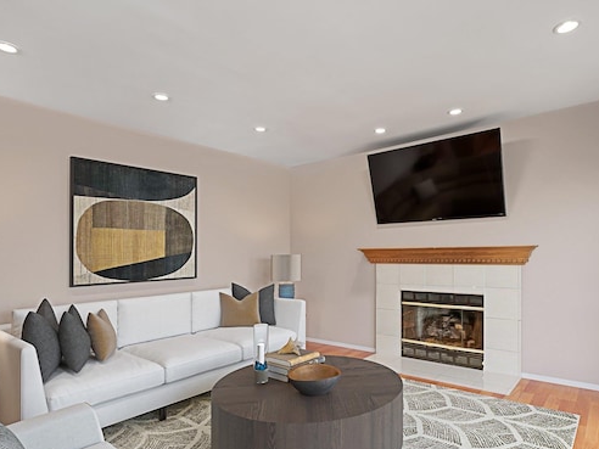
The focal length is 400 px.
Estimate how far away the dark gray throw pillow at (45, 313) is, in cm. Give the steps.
Endpoints: (37, 306), (57, 327)
Physical size ~ 20.6 cm
Size in pixels = sqrt((57 - 37)**2 + (327 - 306)**2) = 29 px
Distance = focal length * physical size / size in pixels = 400 * 20.6 / 29 = 284.1 cm
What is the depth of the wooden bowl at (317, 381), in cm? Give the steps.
Endpoints: (288, 379), (340, 374)
Physical size ~ 32.2 cm
Size in pixels = sqrt((340 - 288)**2 + (379 - 374)**2) = 52 px
Distance = focal length * physical size / size in pixels = 400 * 32.2 / 52 = 247.7 cm
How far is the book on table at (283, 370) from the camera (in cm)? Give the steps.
Endpoints: (267, 361), (325, 360)
Physical size ~ 38.1 cm
Size in pixels = sqrt((325 - 267)**2 + (361 - 360)**2) = 58 px
Distance = focal length * physical size / size in pixels = 400 * 38.1 / 58 = 262.8 cm
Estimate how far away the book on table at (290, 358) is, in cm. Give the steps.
Endpoints: (265, 359), (321, 356)
Physical size ~ 37.4 cm
Size in pixels = sqrt((321 - 265)**2 + (359 - 356)**2) = 56 px
Distance = focal length * physical size / size in pixels = 400 * 37.4 / 56 = 267.1 cm
